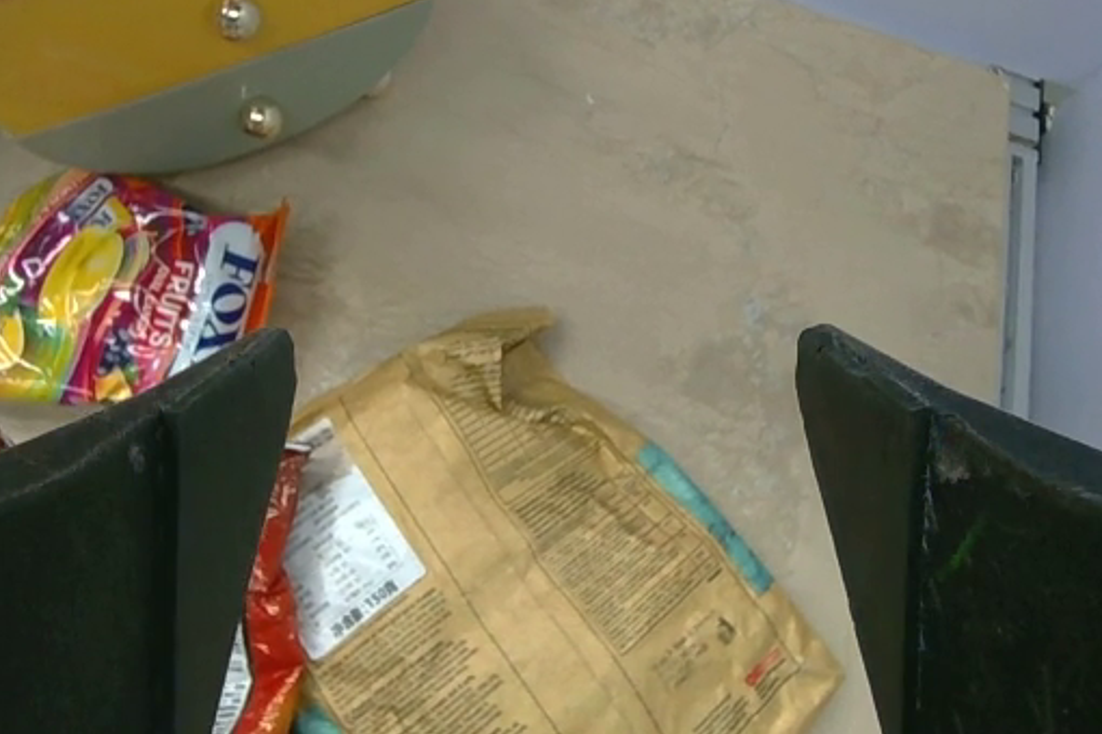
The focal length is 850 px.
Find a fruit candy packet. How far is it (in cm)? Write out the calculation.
Position in the image: (106, 286)
Edges: (96, 400), (119, 175)
Apparent size = √((119 - 96)² + (400 - 175)²) = 226 px
Actual size ≈ 11.5 cm
Depth = focal length · actual size / apparent size = 850 · 11.5 / 226 = 43.3 cm
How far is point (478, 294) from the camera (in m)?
0.482
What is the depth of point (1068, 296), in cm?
53.9
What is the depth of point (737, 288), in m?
0.508
